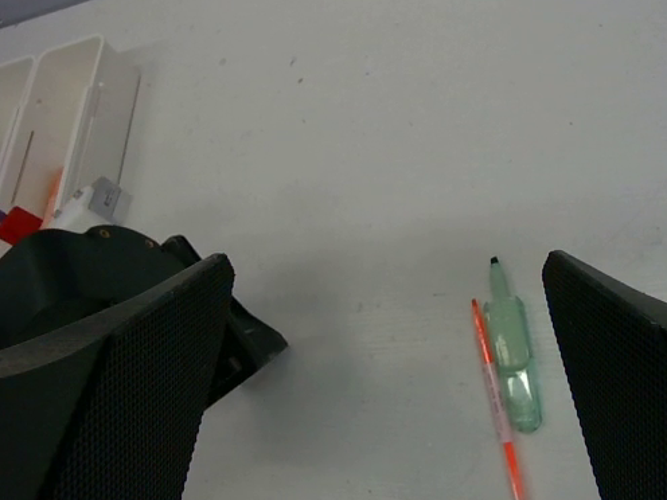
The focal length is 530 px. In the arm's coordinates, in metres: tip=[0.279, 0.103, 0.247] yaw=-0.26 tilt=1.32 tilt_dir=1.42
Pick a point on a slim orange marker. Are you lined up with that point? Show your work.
Slim orange marker: pixel (499, 413)
Where the gripper would land if it went straight down: (519, 354)
Gap right in the picture ≈ -0.018 m
Gap up in the picture ≈ -0.035 m
Picture right, in the arm's axes = (cos(yaw), sin(yaw)) = (cos(-0.26), sin(-0.26)) = (0.966, -0.257)
Picture up, in the arm's axes = (-sin(yaw), cos(yaw)) = (0.257, 0.966)
Move = gap right × picture right + gap up × picture up = -0.018 × (0.966, -0.257) + (-0.035) × (0.257, 0.966) = (-0.026, -0.029) m
Goal = tip + move = (0.279, 0.103) + (-0.026, -0.029) = (0.253, 0.074) m
Distance to move = √((-0.026)² + (-0.029)²) = 0.039 m
Lined up (within 0.02 m)? 0.039 ≥ 0.02, so no
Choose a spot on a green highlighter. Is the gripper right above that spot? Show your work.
Green highlighter: pixel (506, 311)
Where the gripper would land if it went straight down: (519, 354)
Gap right in the picture ≈ -0.006 m
Gap up in the picture ≈ 0.028 m
Picture right, in the arm's axes = (cos(yaw), sin(yaw)) = (cos(-0.26), sin(-0.26)) = (0.966, -0.257)
Picture up, in the arm's axes = (-sin(yaw), cos(yaw)) = (0.257, 0.966)
Move = gap right × picture right + gap up × picture up = -0.006 × (0.966, -0.257) + 0.028 × (0.257, 0.966) = (0.001, 0.029) m
Goal = tip + move = (0.279, 0.103) + (0.001, 0.029) = (0.280, 0.132) m
Distance to move = √(0.001² + 0.029²) = 0.029 m
Lined up (within 0.02 m)? 0.029 ≥ 0.02, so no
